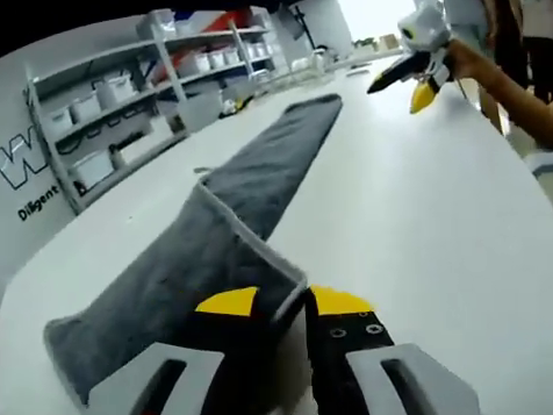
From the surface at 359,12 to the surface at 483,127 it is 641 centimeters.
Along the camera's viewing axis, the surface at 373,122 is 37 centimeters out.
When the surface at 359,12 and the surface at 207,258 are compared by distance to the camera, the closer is the surface at 207,258.
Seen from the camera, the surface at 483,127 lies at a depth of 22 centimeters.
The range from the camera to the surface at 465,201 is 15 centimeters.
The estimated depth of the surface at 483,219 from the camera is 13 centimeters.
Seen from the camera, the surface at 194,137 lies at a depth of 112 centimeters.
